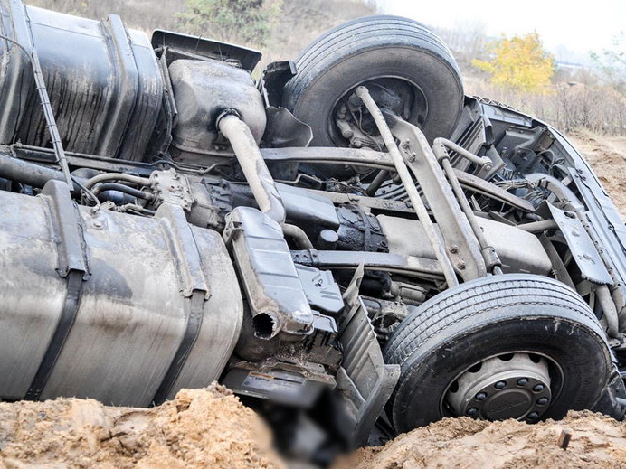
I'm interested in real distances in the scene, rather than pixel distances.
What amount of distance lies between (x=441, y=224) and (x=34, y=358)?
8.32ft

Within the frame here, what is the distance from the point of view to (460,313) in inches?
155

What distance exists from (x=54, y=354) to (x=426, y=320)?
1.73 m

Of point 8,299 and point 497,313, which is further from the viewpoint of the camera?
point 497,313

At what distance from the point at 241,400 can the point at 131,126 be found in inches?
72.7

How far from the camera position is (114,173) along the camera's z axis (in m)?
4.34

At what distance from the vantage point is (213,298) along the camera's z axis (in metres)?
3.45

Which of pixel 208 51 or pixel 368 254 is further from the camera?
pixel 208 51

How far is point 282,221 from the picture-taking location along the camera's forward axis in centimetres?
425

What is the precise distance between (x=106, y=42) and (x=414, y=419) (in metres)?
2.75

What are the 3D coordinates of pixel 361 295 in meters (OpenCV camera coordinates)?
(0.28, 0.35, 4.73)

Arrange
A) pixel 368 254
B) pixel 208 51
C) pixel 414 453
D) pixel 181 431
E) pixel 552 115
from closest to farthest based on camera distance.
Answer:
pixel 181 431 → pixel 414 453 → pixel 368 254 → pixel 208 51 → pixel 552 115

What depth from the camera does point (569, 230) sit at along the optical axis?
5.37m

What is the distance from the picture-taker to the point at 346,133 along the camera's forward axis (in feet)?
19.4

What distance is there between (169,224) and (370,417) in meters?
1.24

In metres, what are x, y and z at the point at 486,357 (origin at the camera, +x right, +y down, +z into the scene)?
(0.83, 0.59, 3.98)

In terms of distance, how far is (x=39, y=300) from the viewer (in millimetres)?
3086

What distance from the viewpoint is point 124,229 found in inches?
140

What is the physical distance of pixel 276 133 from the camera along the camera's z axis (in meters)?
5.49

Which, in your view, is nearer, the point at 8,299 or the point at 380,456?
the point at 8,299

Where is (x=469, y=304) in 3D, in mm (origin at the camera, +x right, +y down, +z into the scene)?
(750, 333, 3965)

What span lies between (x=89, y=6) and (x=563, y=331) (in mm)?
13093

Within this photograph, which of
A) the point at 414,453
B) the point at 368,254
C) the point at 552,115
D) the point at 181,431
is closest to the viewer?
the point at 181,431
